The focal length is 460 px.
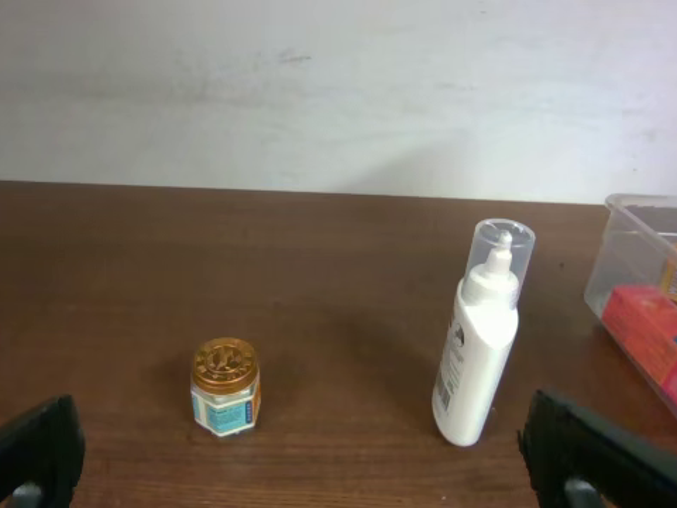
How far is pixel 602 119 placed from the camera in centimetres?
59.8

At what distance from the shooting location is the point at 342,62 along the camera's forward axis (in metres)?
0.555

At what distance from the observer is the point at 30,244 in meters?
0.472

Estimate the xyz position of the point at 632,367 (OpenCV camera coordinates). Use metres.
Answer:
(0.229, 0.089, 0.370)

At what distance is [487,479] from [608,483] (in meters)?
0.225

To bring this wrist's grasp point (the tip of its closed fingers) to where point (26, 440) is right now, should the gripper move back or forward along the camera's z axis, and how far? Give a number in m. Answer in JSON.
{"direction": "back", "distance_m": 0.021}

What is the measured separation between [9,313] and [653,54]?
2.417 ft

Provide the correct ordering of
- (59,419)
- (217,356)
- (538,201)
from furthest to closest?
(538,201) → (217,356) → (59,419)

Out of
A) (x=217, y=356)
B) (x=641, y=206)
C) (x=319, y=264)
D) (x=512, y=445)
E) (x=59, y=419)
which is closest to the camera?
(x=59, y=419)

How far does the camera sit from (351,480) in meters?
0.267

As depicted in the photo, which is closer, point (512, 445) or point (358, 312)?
point (512, 445)

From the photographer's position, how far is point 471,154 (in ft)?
2.034

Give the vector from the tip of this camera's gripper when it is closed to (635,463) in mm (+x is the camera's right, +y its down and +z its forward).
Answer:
(52, -3, -24)

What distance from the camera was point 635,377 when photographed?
36.1 centimetres

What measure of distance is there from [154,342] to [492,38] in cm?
49.6

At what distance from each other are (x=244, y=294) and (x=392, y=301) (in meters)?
0.137

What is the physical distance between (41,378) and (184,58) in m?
0.405

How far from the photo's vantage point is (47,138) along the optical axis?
1.944 ft

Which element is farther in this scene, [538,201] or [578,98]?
[538,201]

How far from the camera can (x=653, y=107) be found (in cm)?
59.2

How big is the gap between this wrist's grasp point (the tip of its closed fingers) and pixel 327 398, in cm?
23.4

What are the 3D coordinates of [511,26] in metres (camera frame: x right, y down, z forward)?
(0.198, -0.263, 0.539)

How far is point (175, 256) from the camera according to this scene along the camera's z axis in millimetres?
470

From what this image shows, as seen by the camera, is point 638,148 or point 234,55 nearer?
point 234,55

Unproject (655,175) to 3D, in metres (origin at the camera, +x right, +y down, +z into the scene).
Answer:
(0.424, -0.105, 0.639)

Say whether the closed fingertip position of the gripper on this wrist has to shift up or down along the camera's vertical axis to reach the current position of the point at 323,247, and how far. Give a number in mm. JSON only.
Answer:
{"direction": "up", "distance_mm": 41}

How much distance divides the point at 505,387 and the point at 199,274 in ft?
0.947
